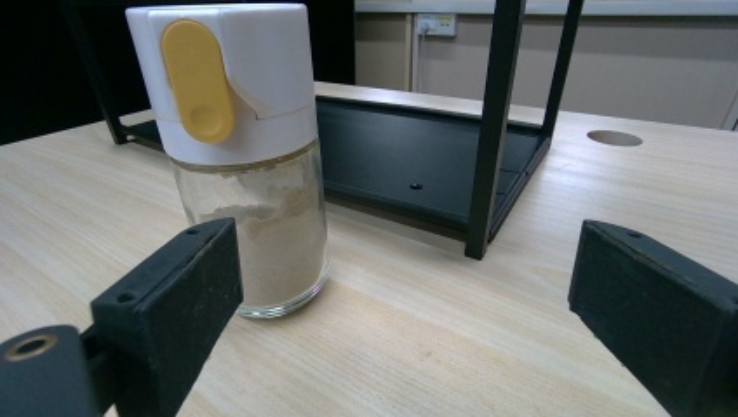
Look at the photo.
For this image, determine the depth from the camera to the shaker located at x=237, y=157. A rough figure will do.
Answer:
157 mm.
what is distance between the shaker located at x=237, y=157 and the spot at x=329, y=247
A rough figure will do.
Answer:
121 mm.
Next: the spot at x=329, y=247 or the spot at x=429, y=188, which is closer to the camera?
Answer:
The spot at x=329, y=247.
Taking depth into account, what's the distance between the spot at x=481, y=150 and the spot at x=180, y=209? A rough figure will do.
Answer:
247 mm.
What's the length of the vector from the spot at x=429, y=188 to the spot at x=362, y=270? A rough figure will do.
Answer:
103 mm.
